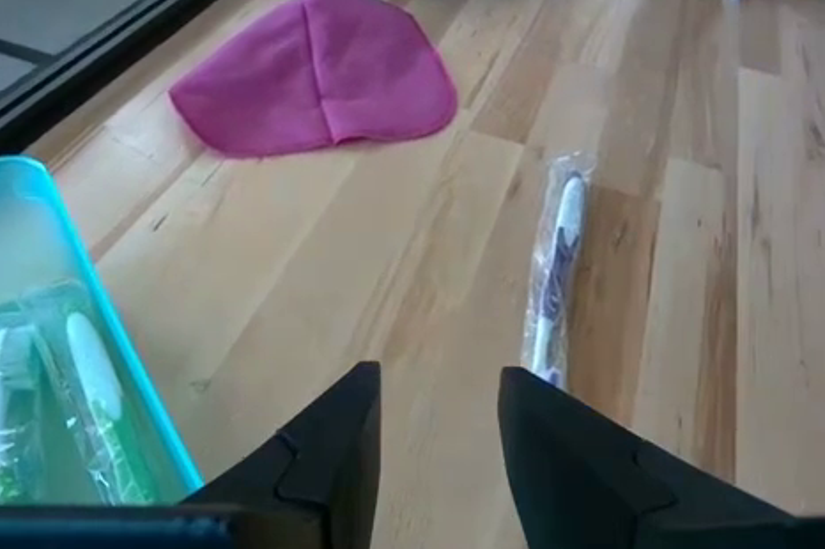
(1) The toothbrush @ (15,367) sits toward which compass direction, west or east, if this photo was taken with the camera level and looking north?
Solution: west
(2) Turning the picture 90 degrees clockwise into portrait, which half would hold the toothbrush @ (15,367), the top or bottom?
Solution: top
